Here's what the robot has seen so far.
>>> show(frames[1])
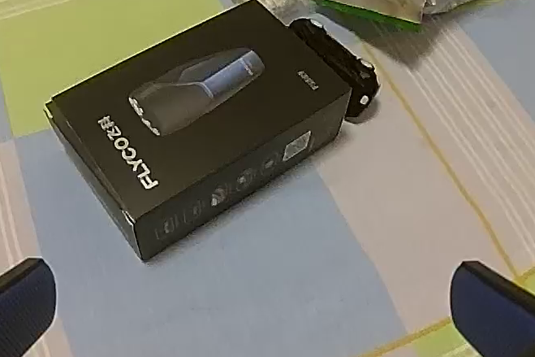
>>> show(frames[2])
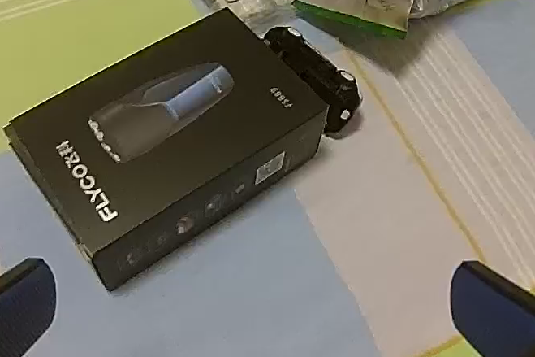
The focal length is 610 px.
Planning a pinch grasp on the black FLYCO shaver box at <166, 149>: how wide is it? approximately 8.9 centimeters
